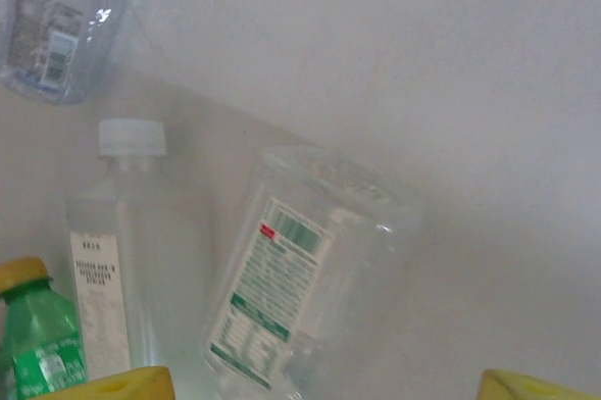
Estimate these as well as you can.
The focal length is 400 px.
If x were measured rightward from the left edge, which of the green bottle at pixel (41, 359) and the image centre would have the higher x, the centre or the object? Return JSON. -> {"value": "the centre"}
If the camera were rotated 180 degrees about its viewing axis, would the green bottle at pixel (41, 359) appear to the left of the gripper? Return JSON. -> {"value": "no"}
